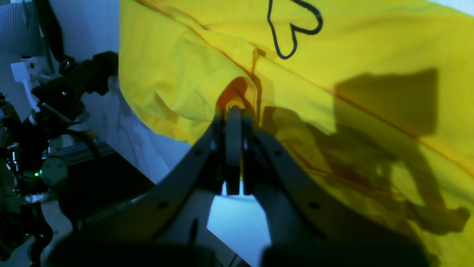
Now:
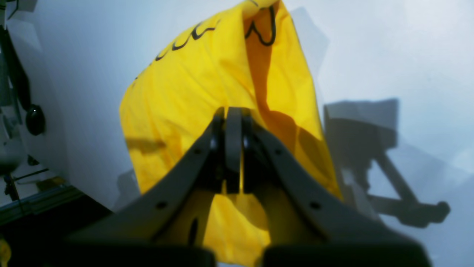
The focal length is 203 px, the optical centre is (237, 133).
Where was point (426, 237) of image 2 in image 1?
out of view
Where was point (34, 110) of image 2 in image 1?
[67, 62]
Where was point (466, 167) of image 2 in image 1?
out of view
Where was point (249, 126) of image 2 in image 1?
on the gripper
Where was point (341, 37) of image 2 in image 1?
out of view
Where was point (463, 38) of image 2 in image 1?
out of view
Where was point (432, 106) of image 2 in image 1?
out of view
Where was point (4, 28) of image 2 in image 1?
out of view
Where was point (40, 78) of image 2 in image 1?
[72, 26]
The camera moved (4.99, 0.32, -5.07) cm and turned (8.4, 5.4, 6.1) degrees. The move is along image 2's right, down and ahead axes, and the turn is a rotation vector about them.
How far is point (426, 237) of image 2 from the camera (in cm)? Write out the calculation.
Same point in image 1: out of view, so can't triangulate
Depth ≈ 14.2 cm
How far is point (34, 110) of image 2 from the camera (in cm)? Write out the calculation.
Same point in image 1: (67, 62)
Lens distortion: small
Corrected for the turn = (67, 62) rotated by (-8.4, -5.4, -6.1) degrees = (33, 109)
Parallax in x = 33 - 34 = -1 px, too small to triangulate
Depth ≈ 51.1 cm
